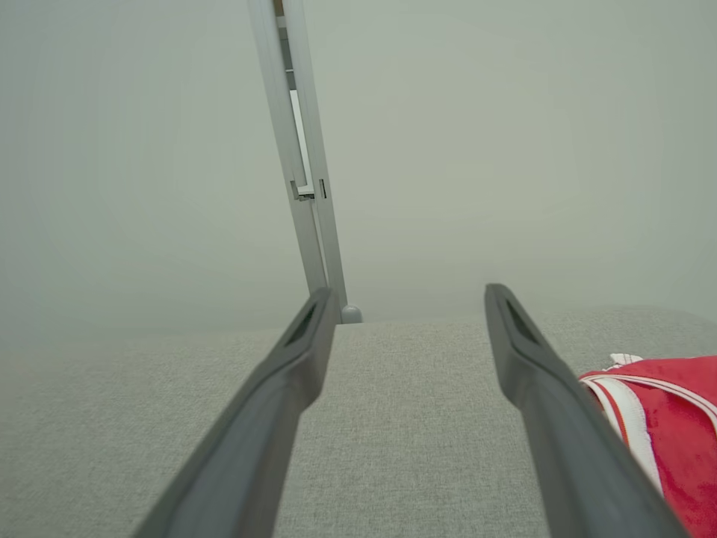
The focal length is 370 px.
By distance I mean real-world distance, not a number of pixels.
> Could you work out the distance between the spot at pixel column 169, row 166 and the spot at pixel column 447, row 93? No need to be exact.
Roughly 51 cm
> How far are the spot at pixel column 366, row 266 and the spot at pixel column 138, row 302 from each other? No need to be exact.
Roughly 50 cm
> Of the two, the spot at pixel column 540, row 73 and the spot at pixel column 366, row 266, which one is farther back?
The spot at pixel column 366, row 266
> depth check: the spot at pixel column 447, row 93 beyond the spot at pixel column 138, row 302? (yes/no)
No
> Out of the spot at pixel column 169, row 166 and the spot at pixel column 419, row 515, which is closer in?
The spot at pixel column 419, row 515
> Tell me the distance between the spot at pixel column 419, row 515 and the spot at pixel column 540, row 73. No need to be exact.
Roughly 63 cm
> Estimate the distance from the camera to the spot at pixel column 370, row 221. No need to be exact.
Roughly 69 cm
